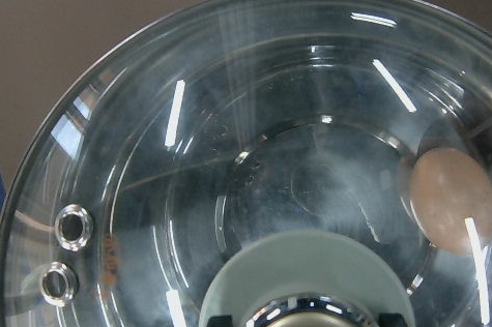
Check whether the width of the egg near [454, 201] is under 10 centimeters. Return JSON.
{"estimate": true}
